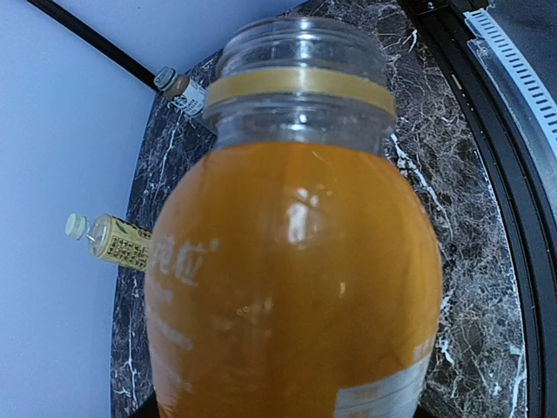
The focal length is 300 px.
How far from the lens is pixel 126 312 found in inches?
21.24

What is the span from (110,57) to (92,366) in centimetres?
84.5

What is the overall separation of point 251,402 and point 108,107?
2.844 ft

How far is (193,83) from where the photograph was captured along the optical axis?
1.484ft

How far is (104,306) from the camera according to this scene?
58.2 cm

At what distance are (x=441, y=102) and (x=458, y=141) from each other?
6.4 cm

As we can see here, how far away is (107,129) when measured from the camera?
2.303 feet

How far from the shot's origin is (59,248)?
0.527m

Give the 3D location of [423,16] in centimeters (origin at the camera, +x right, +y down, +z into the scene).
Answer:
(25.1, -32.0, 37.6)

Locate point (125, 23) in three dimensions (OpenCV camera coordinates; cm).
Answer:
(-41.7, -53.6, 67.0)

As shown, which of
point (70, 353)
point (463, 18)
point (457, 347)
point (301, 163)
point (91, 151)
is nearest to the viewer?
point (301, 163)

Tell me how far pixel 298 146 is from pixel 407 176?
0.308 meters

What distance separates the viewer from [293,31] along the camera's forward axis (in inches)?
2.22

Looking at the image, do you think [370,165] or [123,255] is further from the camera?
[123,255]

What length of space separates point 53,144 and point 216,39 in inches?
20.69

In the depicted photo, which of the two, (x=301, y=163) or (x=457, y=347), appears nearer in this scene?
(x=301, y=163)

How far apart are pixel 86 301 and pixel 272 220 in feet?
2.207

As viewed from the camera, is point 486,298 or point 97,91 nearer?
point 486,298

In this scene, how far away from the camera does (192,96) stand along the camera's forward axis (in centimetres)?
45.5

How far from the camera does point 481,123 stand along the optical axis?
0.934 ft

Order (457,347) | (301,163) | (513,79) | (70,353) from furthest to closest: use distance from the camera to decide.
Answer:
(70,353) > (513,79) > (457,347) > (301,163)

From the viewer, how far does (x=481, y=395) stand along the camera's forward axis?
19.6 centimetres

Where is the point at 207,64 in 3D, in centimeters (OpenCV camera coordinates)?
(-16.8, -38.5, 71.3)
